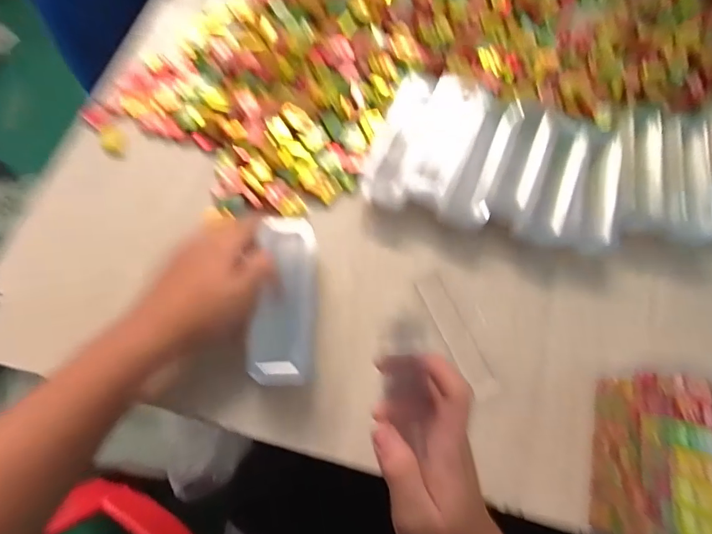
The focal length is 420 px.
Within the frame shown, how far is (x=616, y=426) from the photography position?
0.323 meters

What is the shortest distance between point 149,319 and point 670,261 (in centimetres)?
49.0

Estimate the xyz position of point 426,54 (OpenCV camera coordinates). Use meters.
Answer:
(0.085, -0.250, 0.485)

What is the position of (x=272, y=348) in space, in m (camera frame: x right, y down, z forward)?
(-0.069, 0.068, 0.356)

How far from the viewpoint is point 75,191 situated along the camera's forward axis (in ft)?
1.559

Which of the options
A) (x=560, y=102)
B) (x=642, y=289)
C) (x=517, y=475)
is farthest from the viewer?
(x=560, y=102)

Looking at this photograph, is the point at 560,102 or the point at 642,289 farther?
the point at 560,102

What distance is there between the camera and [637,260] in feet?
1.368

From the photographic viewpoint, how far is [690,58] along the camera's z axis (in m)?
0.493

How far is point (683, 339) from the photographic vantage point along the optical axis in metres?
0.410

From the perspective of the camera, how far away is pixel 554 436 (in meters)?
0.359

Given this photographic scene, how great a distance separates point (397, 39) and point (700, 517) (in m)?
0.515

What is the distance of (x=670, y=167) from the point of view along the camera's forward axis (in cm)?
41.5

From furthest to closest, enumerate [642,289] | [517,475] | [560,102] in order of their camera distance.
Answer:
1. [560,102]
2. [642,289]
3. [517,475]

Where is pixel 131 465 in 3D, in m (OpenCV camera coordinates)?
(-0.407, 0.362, 0.791)

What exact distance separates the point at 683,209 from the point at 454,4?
0.359 meters

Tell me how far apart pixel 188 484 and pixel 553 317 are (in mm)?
727

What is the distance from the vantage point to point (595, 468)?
0.339m

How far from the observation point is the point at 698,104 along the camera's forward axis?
1.519ft

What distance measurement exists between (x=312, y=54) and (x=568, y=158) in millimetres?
303

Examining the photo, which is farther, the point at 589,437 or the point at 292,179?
the point at 292,179

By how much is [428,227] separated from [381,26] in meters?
0.268

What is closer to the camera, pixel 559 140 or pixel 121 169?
pixel 559 140
